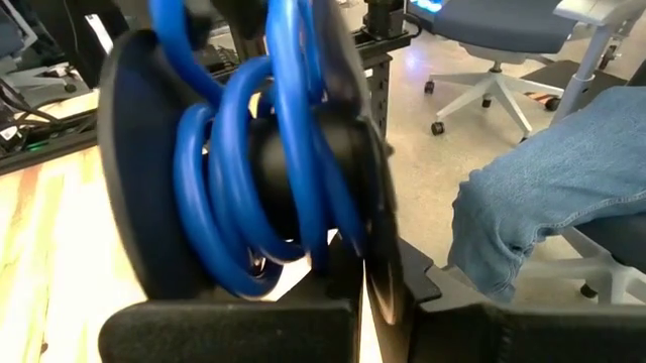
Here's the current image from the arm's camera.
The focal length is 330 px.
The photo places the spot at 83,66 at a depth of 0.7 metres.
From the viewpoint of this photo, the spot at 551,78 is 1.8 metres away.
In camera coordinates, the spot at 529,16 has a depth of 1.3 metres.
In this image, the depth of the spot at 463,49 is roughly 2.3 metres.
Relative to the camera, the spot at 425,185 sits at a depth of 1.4 metres.
In this image, the depth of the spot at 558,95 is roughly 1.6 metres.
The distance from the camera to the spot at 626,59 comes out to 1.8 metres.
